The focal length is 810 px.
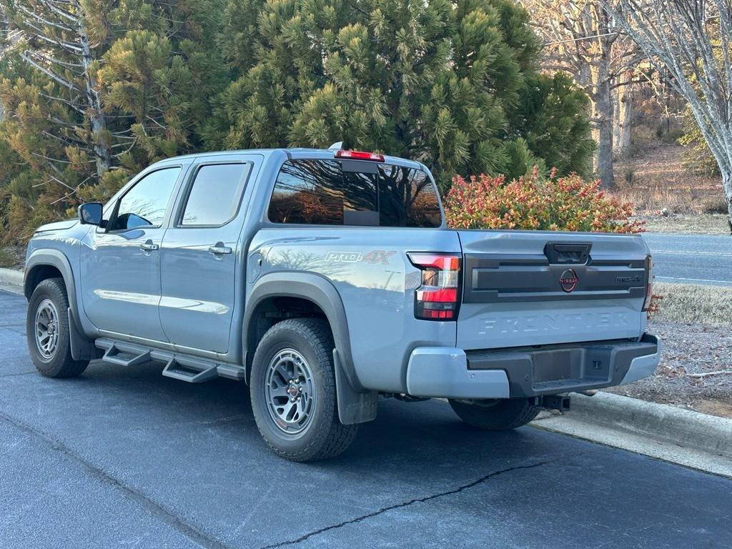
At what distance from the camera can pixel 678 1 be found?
651cm

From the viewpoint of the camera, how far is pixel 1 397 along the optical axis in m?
6.47

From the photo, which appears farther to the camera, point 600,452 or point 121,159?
point 121,159

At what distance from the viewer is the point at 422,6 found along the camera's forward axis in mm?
11078

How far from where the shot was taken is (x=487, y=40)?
11.3 metres

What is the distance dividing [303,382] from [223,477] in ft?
2.44

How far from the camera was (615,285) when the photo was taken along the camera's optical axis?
4953 millimetres

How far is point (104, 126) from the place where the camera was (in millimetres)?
14695

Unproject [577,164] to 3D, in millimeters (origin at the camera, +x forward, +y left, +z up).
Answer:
(12398, -3230, 1683)

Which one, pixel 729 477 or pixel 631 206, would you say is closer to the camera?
pixel 729 477

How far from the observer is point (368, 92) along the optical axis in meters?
11.4

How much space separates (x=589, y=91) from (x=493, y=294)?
28.6m

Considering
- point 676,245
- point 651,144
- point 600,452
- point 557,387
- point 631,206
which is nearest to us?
point 557,387

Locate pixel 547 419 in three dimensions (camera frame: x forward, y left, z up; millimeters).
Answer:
(6234, -1389, -1115)

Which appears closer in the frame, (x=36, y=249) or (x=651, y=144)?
(x=36, y=249)

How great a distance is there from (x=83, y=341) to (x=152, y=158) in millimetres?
7116

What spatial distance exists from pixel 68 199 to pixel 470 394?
1254 centimetres

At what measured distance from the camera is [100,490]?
177 inches

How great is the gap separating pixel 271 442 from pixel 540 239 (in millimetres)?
2085

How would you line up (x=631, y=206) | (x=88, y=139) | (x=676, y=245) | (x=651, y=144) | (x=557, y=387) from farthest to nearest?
(x=651, y=144) > (x=676, y=245) > (x=88, y=139) > (x=631, y=206) > (x=557, y=387)

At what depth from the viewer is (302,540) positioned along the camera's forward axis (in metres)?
3.91

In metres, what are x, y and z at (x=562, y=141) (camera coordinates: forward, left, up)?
(12.16, -2.94, 1.99)

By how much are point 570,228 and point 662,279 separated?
5232mm
